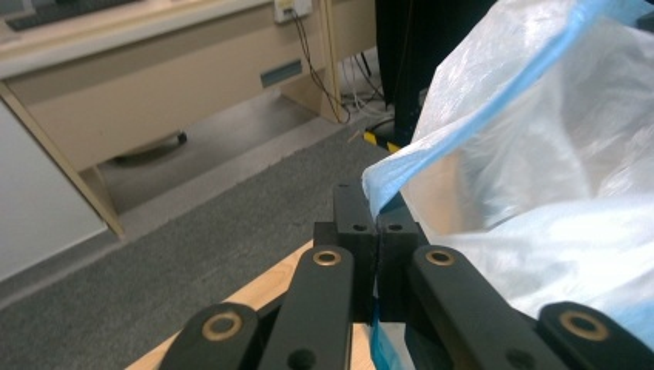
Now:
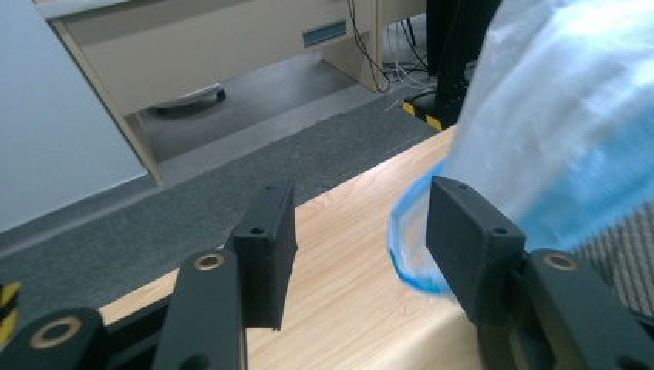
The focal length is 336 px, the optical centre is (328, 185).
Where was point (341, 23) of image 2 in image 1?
[297, 63]
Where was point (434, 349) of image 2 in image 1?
out of view
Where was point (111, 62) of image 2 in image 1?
[62, 119]
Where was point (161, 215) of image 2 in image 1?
[125, 271]
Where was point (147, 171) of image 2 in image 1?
[106, 226]
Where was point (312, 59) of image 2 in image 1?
[272, 95]
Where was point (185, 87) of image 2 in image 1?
[143, 136]
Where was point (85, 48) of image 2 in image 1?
[31, 107]
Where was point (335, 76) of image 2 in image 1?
[296, 110]
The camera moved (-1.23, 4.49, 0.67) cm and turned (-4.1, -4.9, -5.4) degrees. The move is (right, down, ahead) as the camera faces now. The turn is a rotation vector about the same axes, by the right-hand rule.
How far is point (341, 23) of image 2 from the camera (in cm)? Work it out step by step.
Same point in image 1: (297, 63)
Lens distortion: small
With the camera's turn undone = (297, 63) rotated by (4.1, 4.9, 5.4) degrees = (338, 34)
Parallax in y = 34 - 23 = 11 px
Pixels from centre = 34 - 185 = -151 px
Depth = (focal length * move down - pixels from centre * move ahead) / parallax = (336 * 4.49 - (-151) * 0.67) / 11 = (1508.64 - (-101.17)) / 11 = 1609.81 / 11 = 146.3 cm
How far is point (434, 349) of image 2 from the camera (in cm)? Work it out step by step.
Same point in image 1: out of view, so can't triangulate
Depth by eye ≈ 29.5 cm
